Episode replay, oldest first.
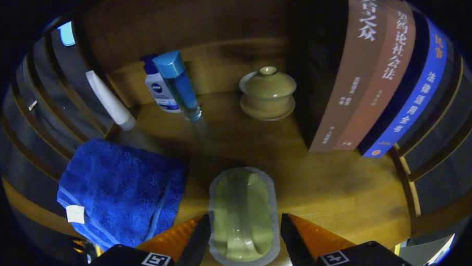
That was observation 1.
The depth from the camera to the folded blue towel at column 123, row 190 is 148 millimeters.
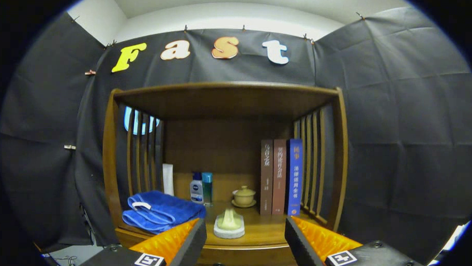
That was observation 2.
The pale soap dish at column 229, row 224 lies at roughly 328 millimeters from the camera.
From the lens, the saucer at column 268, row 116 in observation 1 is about 249 millimeters away.
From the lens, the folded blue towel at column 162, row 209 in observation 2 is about 345 millimeters away.
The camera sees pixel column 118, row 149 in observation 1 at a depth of 184 millimeters.
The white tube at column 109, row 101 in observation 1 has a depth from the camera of 235 millimeters.
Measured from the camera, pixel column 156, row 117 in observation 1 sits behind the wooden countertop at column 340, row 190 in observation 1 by 138 millimeters.
